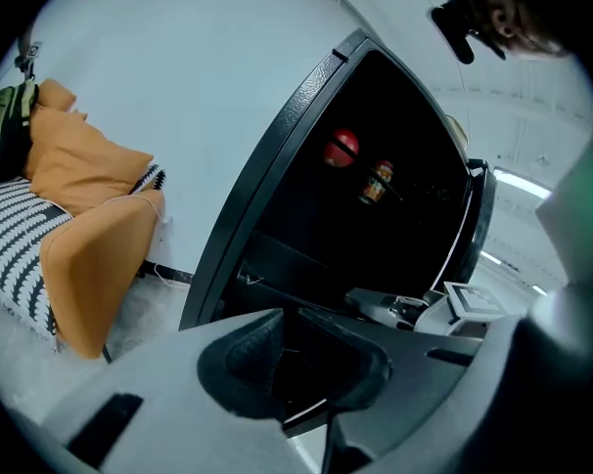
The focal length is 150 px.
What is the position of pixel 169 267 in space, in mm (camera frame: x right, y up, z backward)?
(-754, -182, -706)

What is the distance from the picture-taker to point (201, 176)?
60.6 centimetres

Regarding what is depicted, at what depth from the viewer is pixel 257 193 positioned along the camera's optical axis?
0.396 feet

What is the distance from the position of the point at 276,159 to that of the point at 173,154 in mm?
757

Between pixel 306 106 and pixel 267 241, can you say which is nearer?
pixel 306 106

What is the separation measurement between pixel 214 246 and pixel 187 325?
0.379 feet

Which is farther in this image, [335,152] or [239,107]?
[239,107]

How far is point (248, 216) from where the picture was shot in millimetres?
123

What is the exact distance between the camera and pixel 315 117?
114 mm

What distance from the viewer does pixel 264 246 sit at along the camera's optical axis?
434 millimetres

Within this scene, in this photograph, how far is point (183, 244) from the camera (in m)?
0.691

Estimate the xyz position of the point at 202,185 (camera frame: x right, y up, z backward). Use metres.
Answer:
(-0.458, 0.254, -0.622)

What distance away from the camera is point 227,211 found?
0.392 ft

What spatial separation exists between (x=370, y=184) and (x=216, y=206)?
0.685m

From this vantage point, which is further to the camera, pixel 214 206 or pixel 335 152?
pixel 214 206

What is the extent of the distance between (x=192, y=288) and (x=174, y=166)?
0.738m

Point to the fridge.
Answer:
(370,233)

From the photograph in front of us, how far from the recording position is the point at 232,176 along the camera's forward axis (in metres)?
0.659
